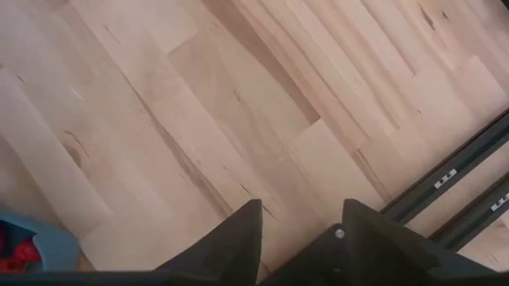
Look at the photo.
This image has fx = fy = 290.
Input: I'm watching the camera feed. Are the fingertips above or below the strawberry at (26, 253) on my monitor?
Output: above
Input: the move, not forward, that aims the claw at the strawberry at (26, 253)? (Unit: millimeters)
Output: 243 mm to the left / 117 mm down
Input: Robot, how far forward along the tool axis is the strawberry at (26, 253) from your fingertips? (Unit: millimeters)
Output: 117 mm
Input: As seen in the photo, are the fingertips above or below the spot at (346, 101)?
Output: below
